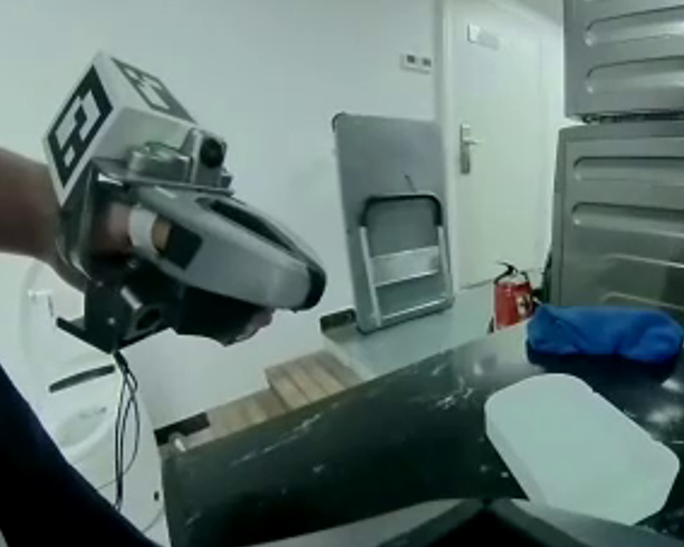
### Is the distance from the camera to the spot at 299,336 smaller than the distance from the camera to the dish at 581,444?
no

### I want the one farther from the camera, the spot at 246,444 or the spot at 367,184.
the spot at 367,184

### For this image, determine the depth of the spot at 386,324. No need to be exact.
2.0m

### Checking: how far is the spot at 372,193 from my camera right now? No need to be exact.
2.0m

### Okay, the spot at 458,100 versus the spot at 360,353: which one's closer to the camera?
the spot at 360,353

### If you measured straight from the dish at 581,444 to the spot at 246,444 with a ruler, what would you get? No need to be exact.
0.2m

